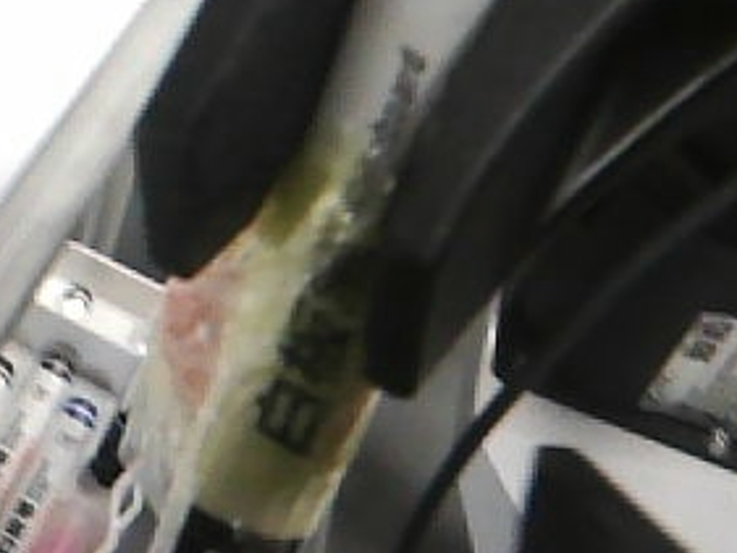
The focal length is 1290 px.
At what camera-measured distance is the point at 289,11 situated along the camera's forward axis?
10.8 centimetres

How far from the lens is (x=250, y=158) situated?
113mm

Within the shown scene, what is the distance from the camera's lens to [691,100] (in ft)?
0.432

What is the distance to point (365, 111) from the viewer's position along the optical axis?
0.369ft

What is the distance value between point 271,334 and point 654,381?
0.345m

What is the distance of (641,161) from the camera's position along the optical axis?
13.4 cm

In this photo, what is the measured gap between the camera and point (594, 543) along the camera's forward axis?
97 millimetres

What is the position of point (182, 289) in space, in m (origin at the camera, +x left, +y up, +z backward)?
(0.019, -0.001, -0.130)

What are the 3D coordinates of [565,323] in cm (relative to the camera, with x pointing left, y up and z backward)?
(-6.2, -1.5, -42.1)

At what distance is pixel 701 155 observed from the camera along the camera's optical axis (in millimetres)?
366

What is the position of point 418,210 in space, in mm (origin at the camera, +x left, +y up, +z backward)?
(-4, 5, -104)

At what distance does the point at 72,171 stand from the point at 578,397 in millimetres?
210

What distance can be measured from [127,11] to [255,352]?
26.3 cm

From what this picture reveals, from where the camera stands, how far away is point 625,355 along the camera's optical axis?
0.434 m

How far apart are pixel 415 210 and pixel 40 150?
0.223 meters

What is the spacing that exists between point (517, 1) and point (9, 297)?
198 millimetres

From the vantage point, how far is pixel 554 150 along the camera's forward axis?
0.113 m
